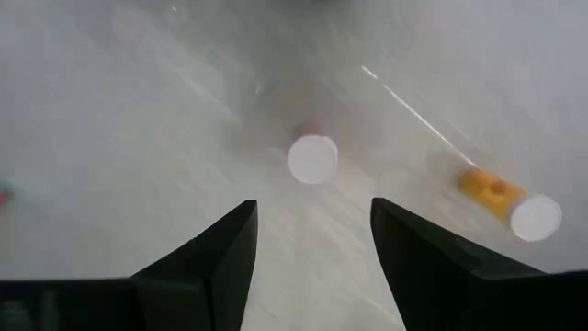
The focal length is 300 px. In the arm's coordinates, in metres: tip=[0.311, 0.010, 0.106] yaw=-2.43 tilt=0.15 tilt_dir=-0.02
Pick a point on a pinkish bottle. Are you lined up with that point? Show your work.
Pinkish bottle: pixel (312, 158)
Going straight down, the gripper lands at: (322, 175)
Offset right in the image ≈ -0.006 m
Offset up in the image ≈ 0.009 m
Image right, in the arm's axes = (cos(yaw), sin(yaw)) = (cos(-2.43), sin(-2.43)) = (-0.757, -0.653)
Image up, in the arm's axes = (-sin(yaw), cos(yaw)) = (0.653, -0.757)
Move = offset right * image right + offset up * image up = -0.006 * (-0.757, -0.653) + 0.009 * (0.653, -0.757) = (0.010, -0.003) m
Target = tip + move = (0.311, 0.010) + (0.010, -0.003) = (0.321, 0.007) m
Length of the move = sqrt(0.010^2 + (-0.003)^2) = 0.010 m
Lined up (within 0.02 m)? 0.010 < 0.02, so yes
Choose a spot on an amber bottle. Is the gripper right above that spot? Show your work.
Amber bottle: pixel (512, 206)
Going straight down, the gripper lands at: (322, 175)
Offset right in the image ≈ 0.104 m
Offset up in the image ≈ -0.017 m
Image right, in the arm's axes = (cos(yaw), sin(yaw)) = (cos(-2.43), sin(-2.43)) = (-0.757, -0.653)
Image up, in the arm's axes = (-sin(yaw), cos(yaw)) = (0.653, -0.757)
Move = offset right * image right + offset up * image up = 0.104 * (-0.757, -0.653) + (-0.017) * (0.653, -0.757) = (-0.090, -0.055) m
Target = tip + move = (0.311, 0.010) + (-0.090, -0.055) = (0.221, -0.045) m
Length of the move = sqrt((-0.090)^2 + (-0.055)^2) = 0.105 m
Lined up (within 0.02 m)? 0.105 >= 0.02, so no
